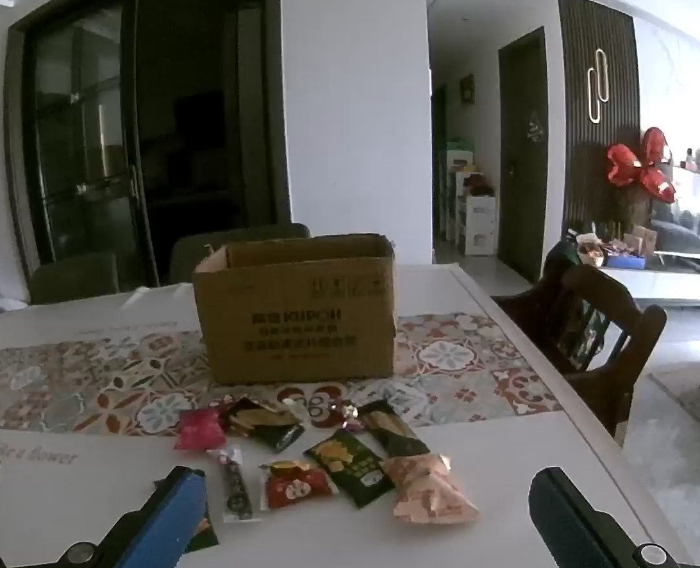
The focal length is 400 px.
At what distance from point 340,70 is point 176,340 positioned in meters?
1.298

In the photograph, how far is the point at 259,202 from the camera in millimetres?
1749

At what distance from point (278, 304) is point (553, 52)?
2.830m

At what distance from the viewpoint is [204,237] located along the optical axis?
95.3 cm

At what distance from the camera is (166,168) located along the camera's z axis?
5.578 feet

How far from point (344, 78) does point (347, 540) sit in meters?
1.593

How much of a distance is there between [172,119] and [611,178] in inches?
104.03

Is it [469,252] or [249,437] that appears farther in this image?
[469,252]

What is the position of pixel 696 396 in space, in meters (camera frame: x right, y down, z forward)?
(1.763, 0.480, 1.372)

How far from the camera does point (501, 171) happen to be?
3.445 meters

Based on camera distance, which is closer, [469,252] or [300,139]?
[300,139]

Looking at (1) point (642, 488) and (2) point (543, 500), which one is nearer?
(2) point (543, 500)

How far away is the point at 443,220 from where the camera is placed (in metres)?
4.095

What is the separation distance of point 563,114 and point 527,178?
80.9 cm

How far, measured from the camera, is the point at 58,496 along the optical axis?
11.00 inches

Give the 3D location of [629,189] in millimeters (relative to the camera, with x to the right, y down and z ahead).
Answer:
(1891, -748, 2191)

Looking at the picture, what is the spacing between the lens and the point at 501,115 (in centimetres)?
329.6

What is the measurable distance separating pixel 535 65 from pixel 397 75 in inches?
72.56

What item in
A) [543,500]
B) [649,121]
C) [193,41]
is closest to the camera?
[543,500]

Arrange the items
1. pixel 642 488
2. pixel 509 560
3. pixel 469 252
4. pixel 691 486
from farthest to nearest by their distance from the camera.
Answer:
pixel 469 252, pixel 691 486, pixel 642 488, pixel 509 560

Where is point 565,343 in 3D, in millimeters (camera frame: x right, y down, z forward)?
(432, 107, 707)

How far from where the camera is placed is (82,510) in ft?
0.876

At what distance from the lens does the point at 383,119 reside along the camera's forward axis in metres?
1.523
